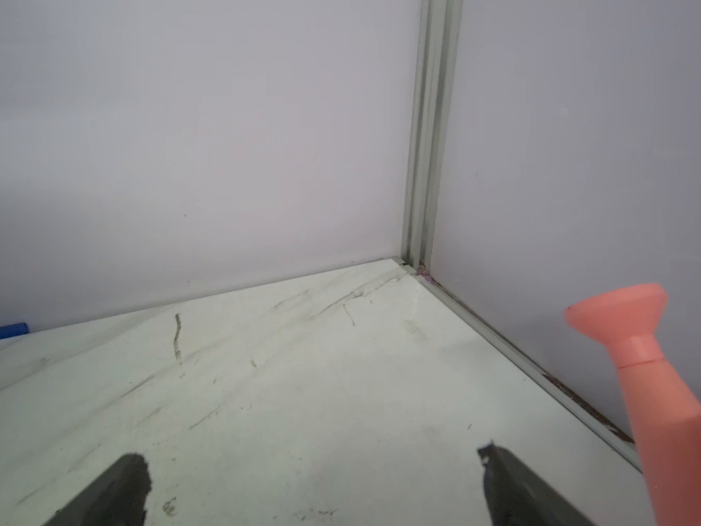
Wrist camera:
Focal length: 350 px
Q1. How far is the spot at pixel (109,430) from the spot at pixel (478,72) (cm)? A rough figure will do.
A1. 46 cm

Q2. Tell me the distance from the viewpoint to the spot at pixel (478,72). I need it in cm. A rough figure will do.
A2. 39 cm

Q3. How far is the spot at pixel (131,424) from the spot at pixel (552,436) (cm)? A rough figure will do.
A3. 30 cm

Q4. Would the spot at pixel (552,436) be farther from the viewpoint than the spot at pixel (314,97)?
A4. no

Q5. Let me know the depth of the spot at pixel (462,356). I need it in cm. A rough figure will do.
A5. 33 cm

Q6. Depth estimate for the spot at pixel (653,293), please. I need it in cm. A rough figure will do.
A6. 18 cm

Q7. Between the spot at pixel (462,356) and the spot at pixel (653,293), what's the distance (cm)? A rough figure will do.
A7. 17 cm

